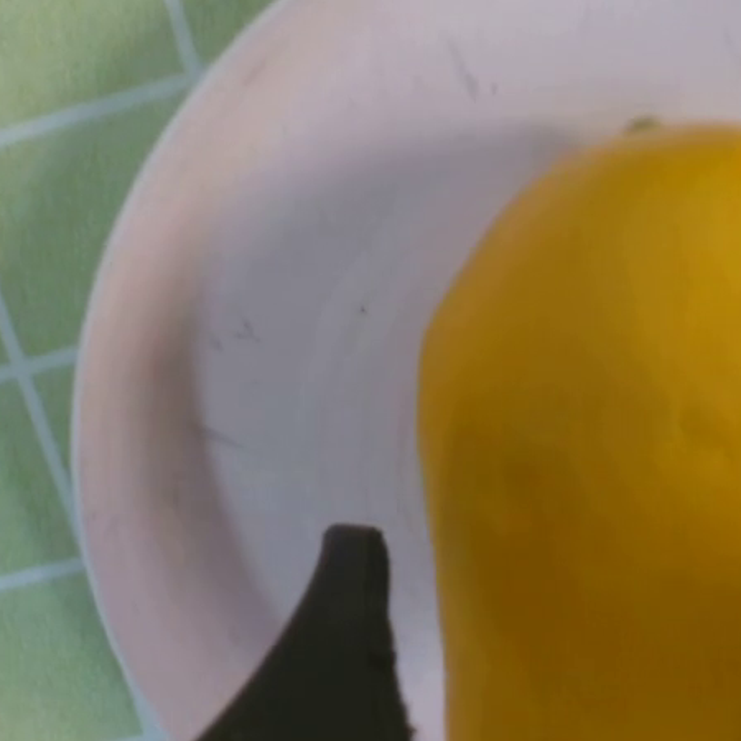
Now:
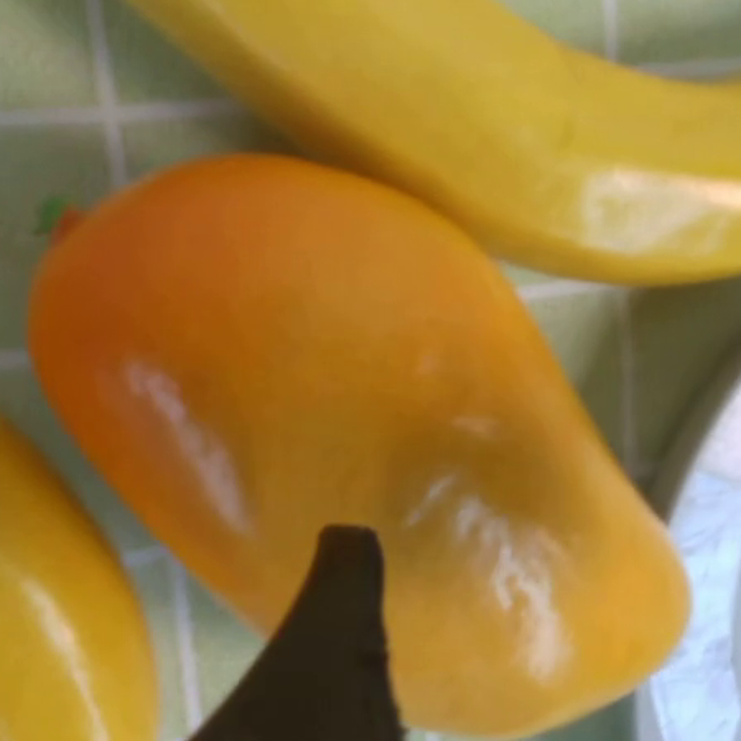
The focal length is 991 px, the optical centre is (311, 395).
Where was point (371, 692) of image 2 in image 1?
on the gripper
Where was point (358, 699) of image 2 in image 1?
on the gripper
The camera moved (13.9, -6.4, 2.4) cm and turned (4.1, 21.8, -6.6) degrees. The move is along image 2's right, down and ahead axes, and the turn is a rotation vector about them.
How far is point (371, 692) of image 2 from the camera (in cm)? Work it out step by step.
In image 1: it moves with the camera, so can't triangulate
Estimated depth: about 8.0 cm
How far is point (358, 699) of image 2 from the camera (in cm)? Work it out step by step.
In image 1: it moves with the camera, so can't triangulate
Estimated depth: about 7.6 cm
